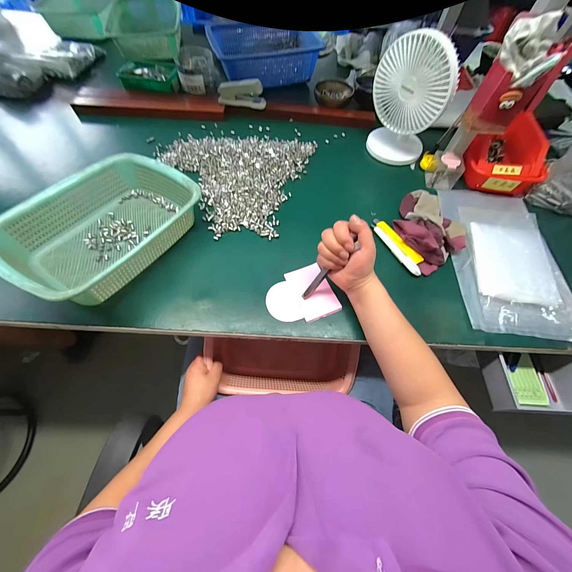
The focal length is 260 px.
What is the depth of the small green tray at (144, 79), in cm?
73.2
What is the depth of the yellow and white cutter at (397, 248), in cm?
50.0
